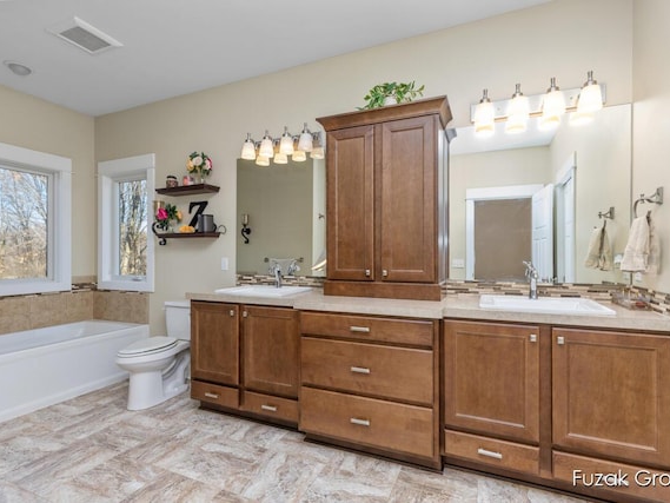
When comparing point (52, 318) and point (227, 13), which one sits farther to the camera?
point (52, 318)

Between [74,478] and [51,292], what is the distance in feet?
7.63

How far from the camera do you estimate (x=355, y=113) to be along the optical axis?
230 cm

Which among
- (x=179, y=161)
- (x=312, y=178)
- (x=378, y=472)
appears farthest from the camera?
(x=179, y=161)

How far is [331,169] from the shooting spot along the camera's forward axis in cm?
239

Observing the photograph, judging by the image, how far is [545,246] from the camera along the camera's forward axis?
219cm

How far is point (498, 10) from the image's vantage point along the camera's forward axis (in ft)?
7.34

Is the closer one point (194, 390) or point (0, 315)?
point (194, 390)

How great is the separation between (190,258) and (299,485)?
2259 mm

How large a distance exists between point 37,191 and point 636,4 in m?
4.92

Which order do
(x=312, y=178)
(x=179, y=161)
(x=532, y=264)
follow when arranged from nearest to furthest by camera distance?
(x=532, y=264), (x=312, y=178), (x=179, y=161)

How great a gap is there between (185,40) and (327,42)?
1.00m

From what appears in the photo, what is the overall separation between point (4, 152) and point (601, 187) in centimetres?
459

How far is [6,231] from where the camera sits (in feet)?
11.0

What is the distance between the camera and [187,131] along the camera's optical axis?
3.39 metres

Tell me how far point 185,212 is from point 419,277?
7.71 feet

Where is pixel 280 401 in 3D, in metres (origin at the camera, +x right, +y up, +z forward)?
(-0.34, -0.95, 2.29)

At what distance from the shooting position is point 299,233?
2824 mm

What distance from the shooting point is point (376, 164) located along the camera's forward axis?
2254 millimetres

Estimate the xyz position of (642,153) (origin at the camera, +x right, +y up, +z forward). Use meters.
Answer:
(1.61, 0.51, 1.89)

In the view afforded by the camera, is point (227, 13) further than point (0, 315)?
No

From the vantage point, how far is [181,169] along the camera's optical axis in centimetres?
341

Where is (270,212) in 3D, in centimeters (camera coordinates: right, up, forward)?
(-53, 32, 296)
